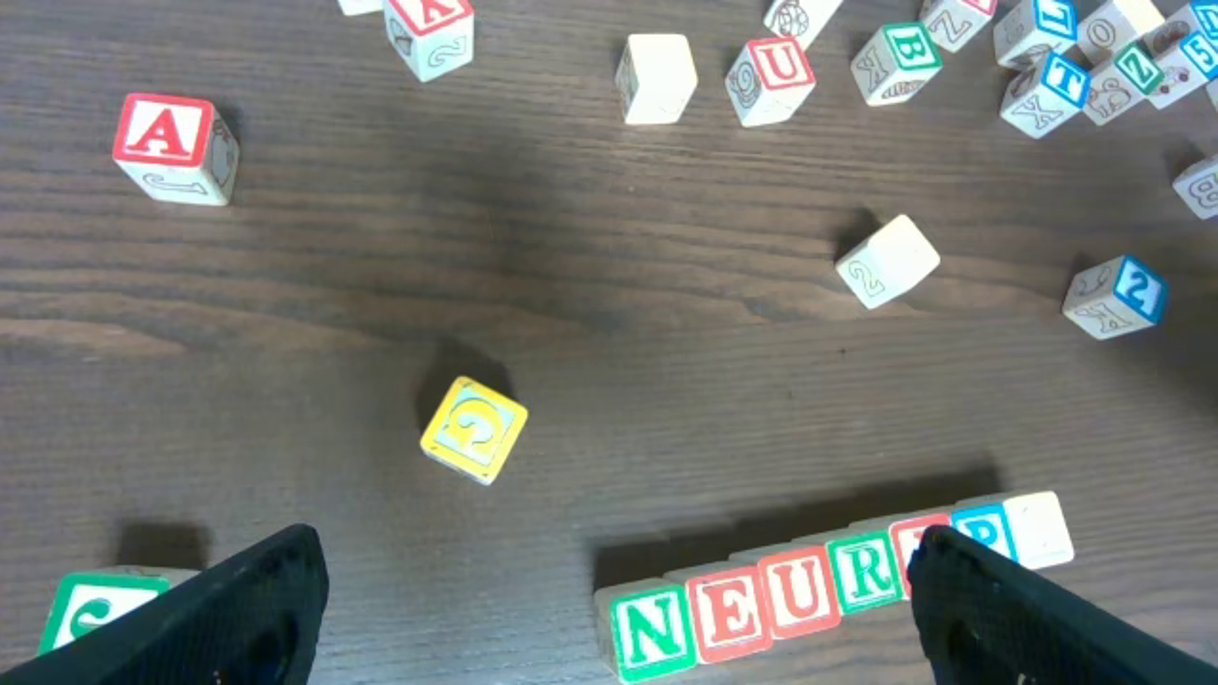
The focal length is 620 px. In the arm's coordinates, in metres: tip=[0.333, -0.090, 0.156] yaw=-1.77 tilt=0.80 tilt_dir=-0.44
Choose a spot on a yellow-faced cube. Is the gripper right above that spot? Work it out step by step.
Yellow-faced cube: pixel (476, 427)
Going straight down, the gripper lands at: (510, 549)
Gap right in the picture: about -0.018 m
Gap up in the picture: about 0.043 m
Picture right, in the arm's axes = (cos(yaw), sin(yaw)) = (cos(-1.77), sin(-1.77)) = (-0.198, -0.980)
Picture up, in the arm's axes = (-sin(yaw), cos(yaw)) = (0.980, -0.198)
Move = gap right * picture right + gap up * picture up = -0.018 * (-0.198, -0.980) + 0.043 * (0.980, -0.198) = (0.046, 0.009) m
Target = tip + move = (0.333, -0.090) + (0.046, 0.009) = (0.379, -0.081) m
Distance to move = sqrt(0.046^2 + 0.009^2) = 0.047 m
Lined up (within 0.02 m)? 0.047 >= 0.02, so no
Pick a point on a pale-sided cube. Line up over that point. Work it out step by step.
Pale-sided cube: pixel (771, 78)
Going straight down, the gripper lands at: (510, 549)
Gap right in the picture: about 0.111 m
Gap up in the picture: about 0.222 m
Picture right, in the arm's axes = (cos(yaw), sin(yaw)) = (cos(-1.77), sin(-1.77)) = (-0.198, -0.980)
Picture up, in the arm's axes = (-sin(yaw), cos(yaw)) = (0.980, -0.198)
Move = gap right * picture right + gap up * picture up = 0.111 * (-0.198, -0.980) + 0.222 * (0.980, -0.198) = (0.196, -0.153) m
Target = tip + move = (0.333, -0.090) + (0.196, -0.153) = (0.529, -0.243) m
Distance to move = sqrt(0.196^2 + (-0.153)^2) = 0.249 m
Already lined up (within 0.02 m)? 0.249 >= 0.02, so no
